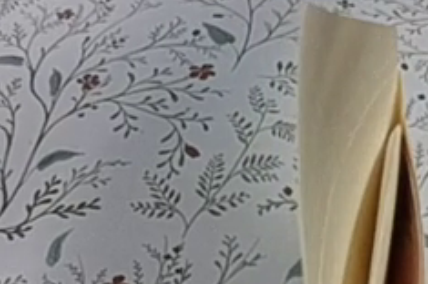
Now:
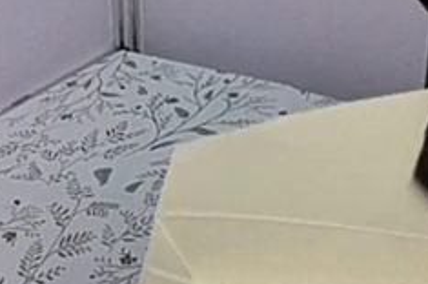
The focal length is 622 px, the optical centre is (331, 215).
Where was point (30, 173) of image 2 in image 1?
out of view
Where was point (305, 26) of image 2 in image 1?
out of view
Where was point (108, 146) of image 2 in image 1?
out of view
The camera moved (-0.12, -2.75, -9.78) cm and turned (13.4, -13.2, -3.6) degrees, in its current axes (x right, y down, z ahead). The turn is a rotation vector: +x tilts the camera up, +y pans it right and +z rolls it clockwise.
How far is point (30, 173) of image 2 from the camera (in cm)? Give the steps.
In image 1: out of view, so can't triangulate
Depth by eye: about 56.4 cm
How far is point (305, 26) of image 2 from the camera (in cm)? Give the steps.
In image 1: out of view, so can't triangulate
Depth by eye: about 78.6 cm
